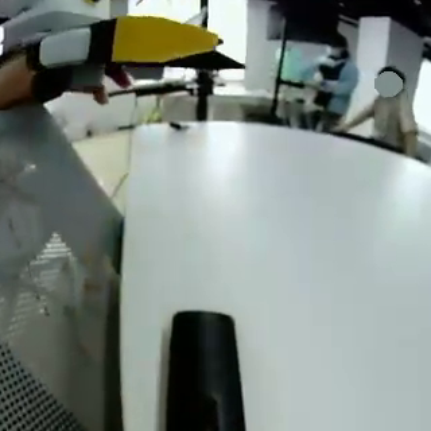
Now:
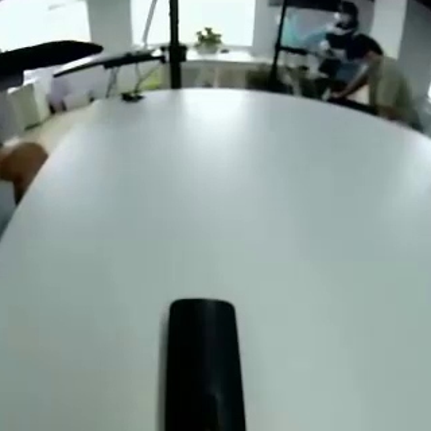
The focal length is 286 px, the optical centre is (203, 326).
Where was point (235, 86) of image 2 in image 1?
[232, 120]
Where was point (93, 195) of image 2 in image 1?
[214, 210]
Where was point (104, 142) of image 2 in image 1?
[184, 164]
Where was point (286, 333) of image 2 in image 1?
[412, 321]
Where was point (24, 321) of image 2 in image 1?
hidden
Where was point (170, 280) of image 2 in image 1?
[329, 284]
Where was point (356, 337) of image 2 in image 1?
out of view
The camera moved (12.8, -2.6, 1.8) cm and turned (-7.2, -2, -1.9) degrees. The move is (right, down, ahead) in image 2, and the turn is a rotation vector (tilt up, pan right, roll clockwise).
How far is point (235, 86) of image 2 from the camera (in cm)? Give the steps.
Same point in image 1: (232, 120)
Lens distortion: too large to triangulate
Depth by eye ≈ 194.1 cm
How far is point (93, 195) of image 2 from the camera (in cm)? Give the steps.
Same point in image 1: (214, 210)
Lens distortion: too large to triangulate
Depth by eye ≈ 23.4 cm
